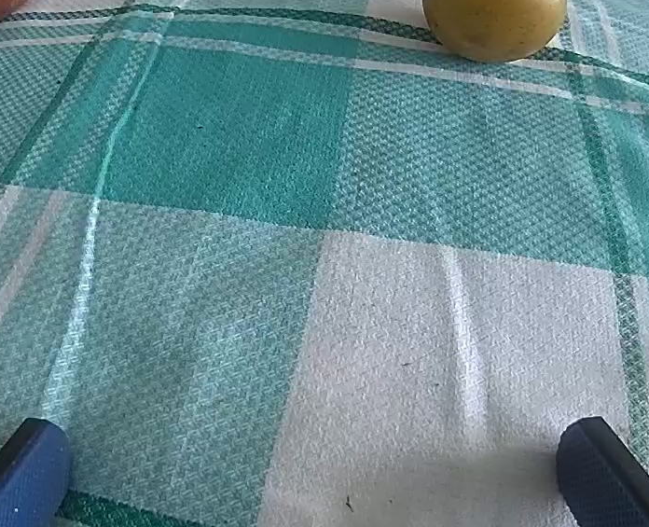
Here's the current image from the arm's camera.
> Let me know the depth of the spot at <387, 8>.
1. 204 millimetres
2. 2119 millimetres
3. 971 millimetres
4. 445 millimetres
1
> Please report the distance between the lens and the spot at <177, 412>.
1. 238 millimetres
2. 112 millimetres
2
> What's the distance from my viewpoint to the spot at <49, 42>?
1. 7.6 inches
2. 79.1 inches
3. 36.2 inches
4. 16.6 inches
1
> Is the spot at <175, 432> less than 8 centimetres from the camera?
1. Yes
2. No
2
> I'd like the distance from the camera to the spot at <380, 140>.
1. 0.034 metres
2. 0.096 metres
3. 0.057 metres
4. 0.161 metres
4
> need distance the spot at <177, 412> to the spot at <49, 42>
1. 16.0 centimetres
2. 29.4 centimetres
1
